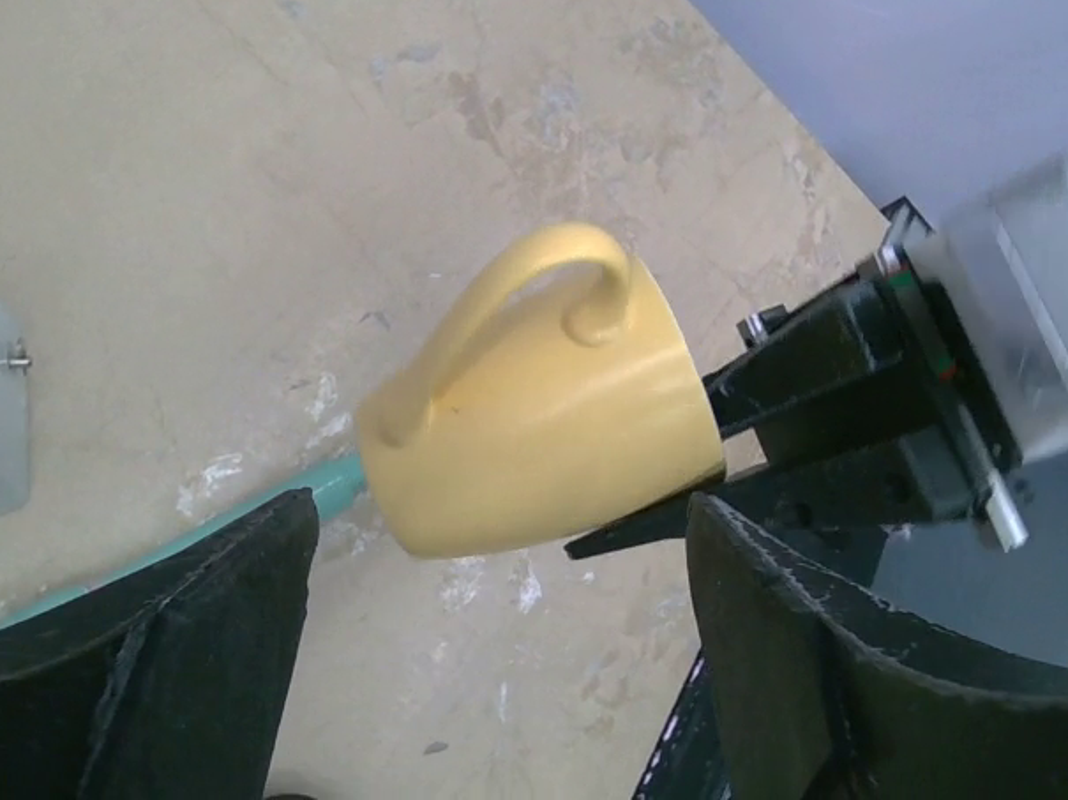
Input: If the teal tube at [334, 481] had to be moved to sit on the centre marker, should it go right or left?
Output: right
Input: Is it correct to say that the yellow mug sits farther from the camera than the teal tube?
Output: no
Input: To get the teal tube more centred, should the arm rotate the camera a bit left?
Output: yes
